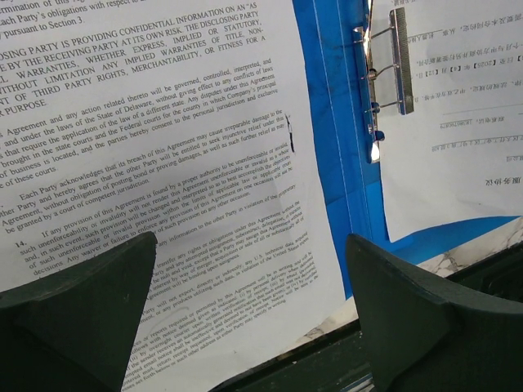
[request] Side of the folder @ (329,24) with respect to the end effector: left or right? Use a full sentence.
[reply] Aligning the TCP with the folder @ (329,24) requires a shift to the right.
